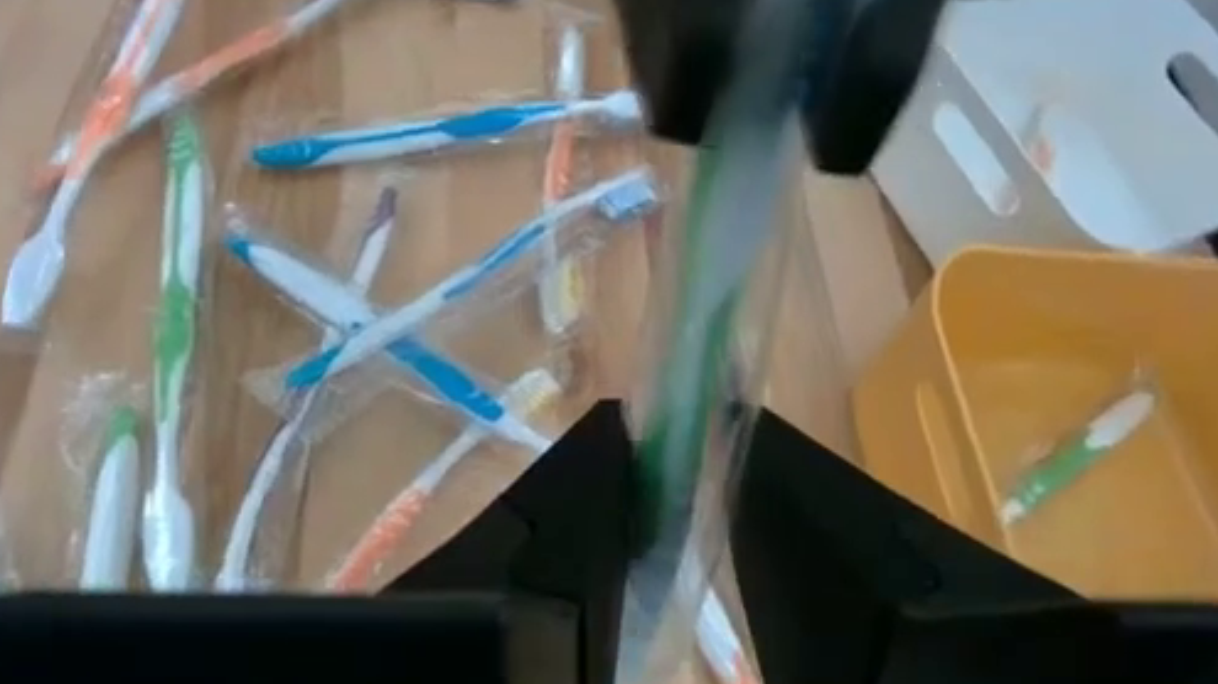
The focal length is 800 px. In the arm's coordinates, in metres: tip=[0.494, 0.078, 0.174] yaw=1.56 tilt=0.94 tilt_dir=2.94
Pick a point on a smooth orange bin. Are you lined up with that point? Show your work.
Smooth orange bin: at (1096, 417)
Where the gripper would land if lowered vertically: (492, 639)
Offset right in the picture ≈ 0.272 m
Offset up in the picture ≈ 0.107 m
Picture right, in the arm's axes = (cos(yaw), sin(yaw)) = (cos(1.56), sin(1.56)) = (0.011, 1.000)
Picture up, in the arm's axes = (-sin(yaw), cos(yaw)) = (-1.000, 0.011)
Move = offset right * picture right + offset up * picture up = 0.272 * (0.011, 1.000) + 0.107 * (-1.000, 0.011) = (-0.104, 0.273) m
New position = tip + move = (0.494, 0.078) + (-0.104, 0.273) = (0.390, 0.351) m
Distance to move = sqrt((-0.104)^2 + 0.273^2) = 0.292 m
Lined up (within 0.02 m)? 0.292 >= 0.02, so no
